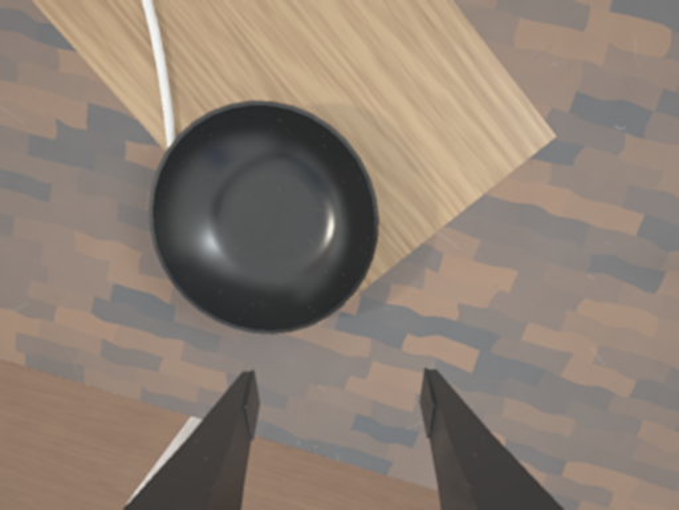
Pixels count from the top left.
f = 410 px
Estimate how far the bowl at 263,217 lies from the surface at 72,450 in the physical scene. I need it in cm. Just the number.
Answer: 133.4
Guess how far the bowl at 263,217 is from the lens. I need it in cm. Just the number.
Answer: 34.4
Find the depth of the surface at 582,280. I need it in cm. Just the number.
Answer: 33.8
